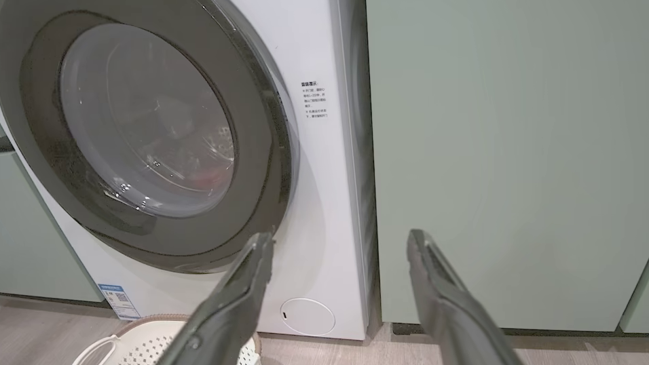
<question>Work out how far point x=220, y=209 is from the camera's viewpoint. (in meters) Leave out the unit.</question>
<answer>0.545</answer>
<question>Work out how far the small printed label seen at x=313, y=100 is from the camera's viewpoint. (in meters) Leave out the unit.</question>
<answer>0.440</answer>
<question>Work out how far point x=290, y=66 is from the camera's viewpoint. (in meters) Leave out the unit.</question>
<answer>0.425</answer>
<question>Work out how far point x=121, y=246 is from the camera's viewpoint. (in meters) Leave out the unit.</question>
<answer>0.619</answer>
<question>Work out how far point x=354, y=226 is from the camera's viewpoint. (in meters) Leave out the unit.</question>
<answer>0.531</answer>
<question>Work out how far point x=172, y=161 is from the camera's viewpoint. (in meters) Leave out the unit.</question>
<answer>0.580</answer>
